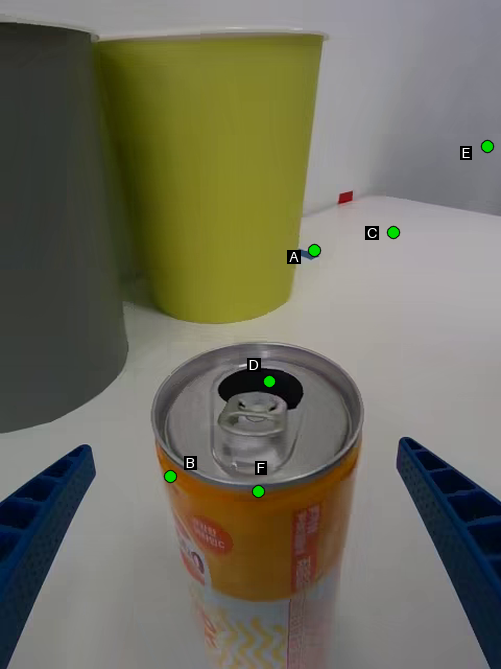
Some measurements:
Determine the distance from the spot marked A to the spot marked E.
70.4 cm
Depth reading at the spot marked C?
60.1 cm
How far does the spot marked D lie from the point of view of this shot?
12.1 cm
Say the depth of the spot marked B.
9.4 cm
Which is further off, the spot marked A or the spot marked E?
The spot marked E
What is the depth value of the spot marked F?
8.4 cm
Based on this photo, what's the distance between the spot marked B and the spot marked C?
58.7 cm
